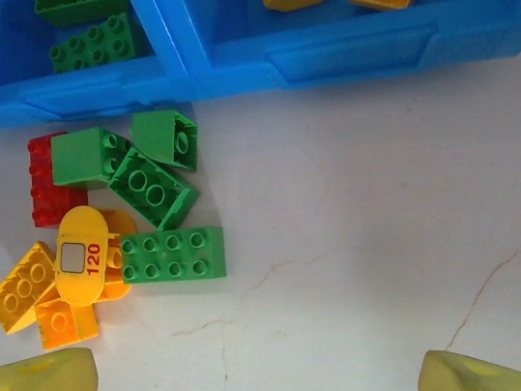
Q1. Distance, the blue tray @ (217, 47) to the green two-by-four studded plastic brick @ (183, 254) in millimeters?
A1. 115

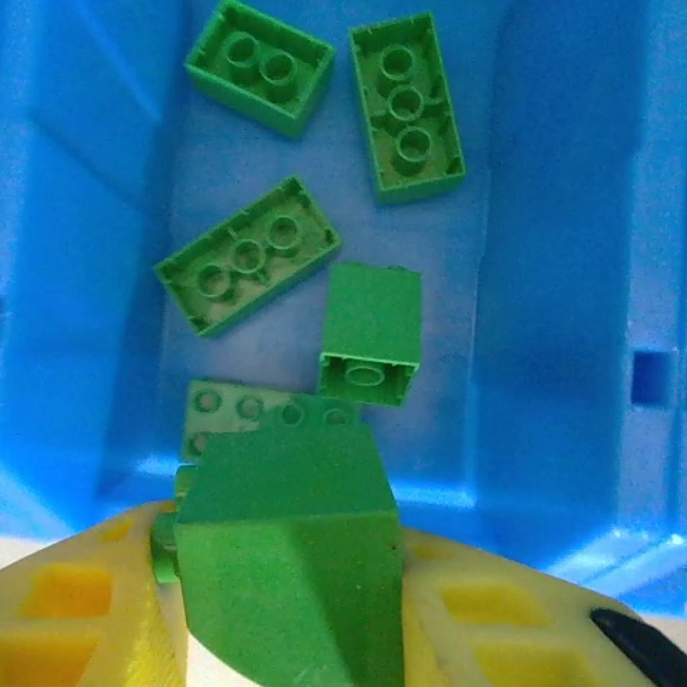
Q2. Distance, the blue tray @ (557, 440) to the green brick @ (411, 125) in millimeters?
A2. 126

